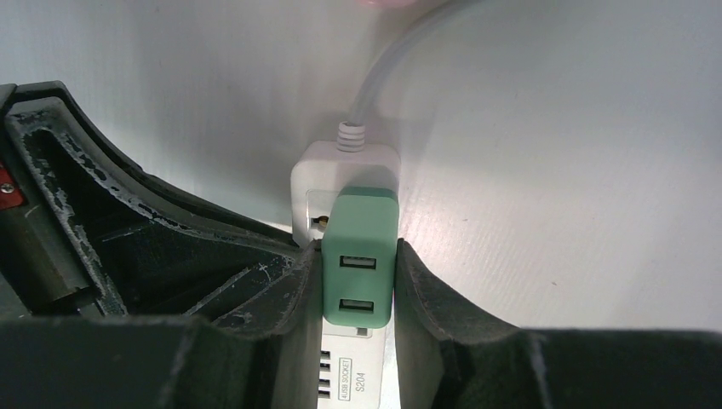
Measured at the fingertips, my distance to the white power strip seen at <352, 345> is 5.6 cm.
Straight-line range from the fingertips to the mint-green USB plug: 2.4 cm.
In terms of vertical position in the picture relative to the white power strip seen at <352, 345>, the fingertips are further up.
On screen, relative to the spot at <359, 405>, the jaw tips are higher.
